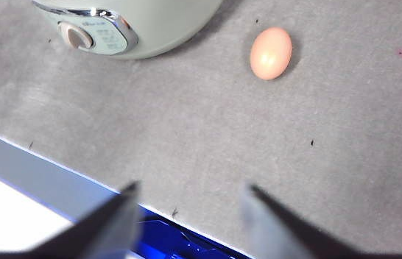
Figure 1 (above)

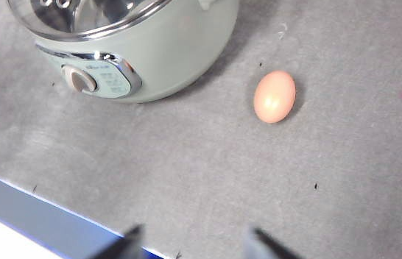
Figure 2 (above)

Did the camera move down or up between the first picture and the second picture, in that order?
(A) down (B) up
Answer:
(B)
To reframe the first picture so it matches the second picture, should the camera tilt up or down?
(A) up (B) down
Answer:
(A)
